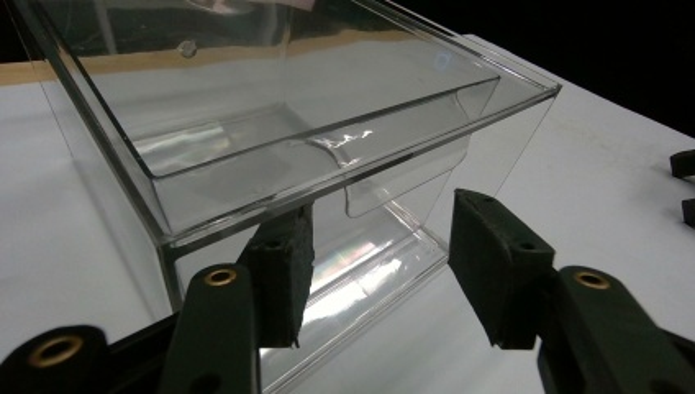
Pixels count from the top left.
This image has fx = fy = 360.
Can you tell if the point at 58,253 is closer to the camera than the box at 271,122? yes
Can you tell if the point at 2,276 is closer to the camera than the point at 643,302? yes
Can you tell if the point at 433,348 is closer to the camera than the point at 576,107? yes
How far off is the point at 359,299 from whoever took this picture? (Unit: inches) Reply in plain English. It's roughly 7.3 inches from the lens.
